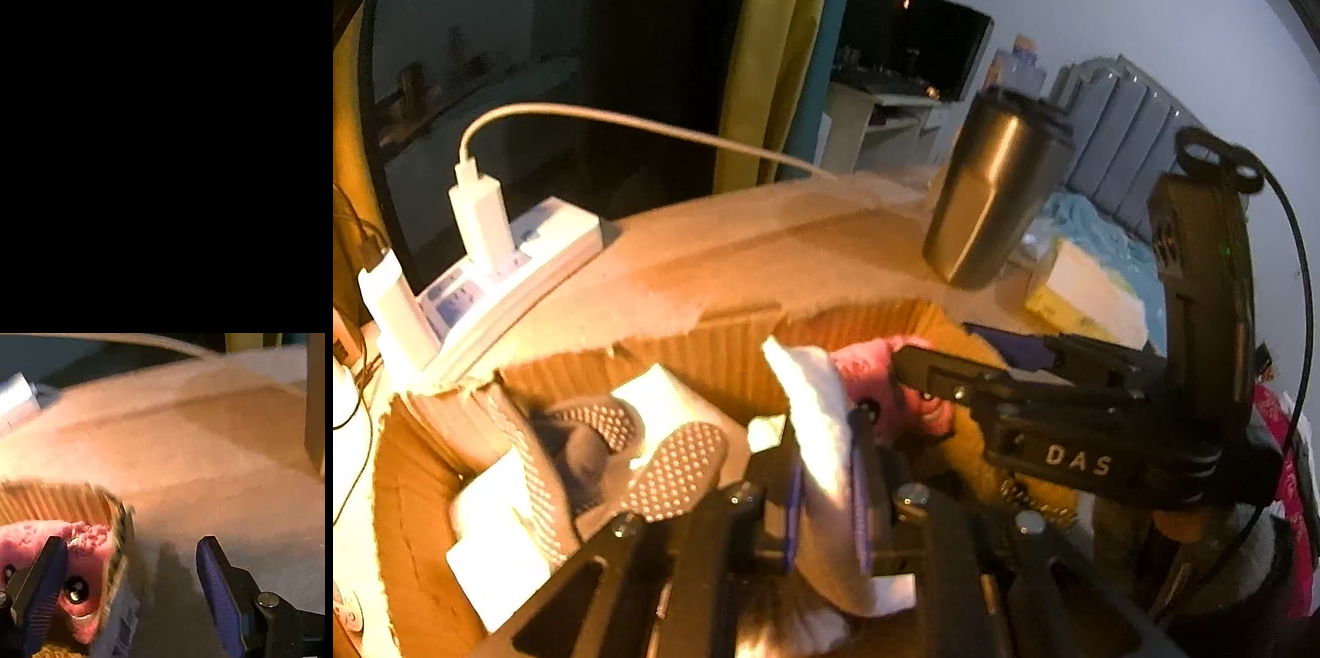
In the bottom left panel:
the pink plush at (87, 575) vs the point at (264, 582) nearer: the pink plush at (87, 575)
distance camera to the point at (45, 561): 10 centimetres
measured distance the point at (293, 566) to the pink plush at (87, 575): 11 centimetres
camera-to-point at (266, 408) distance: 23 centimetres
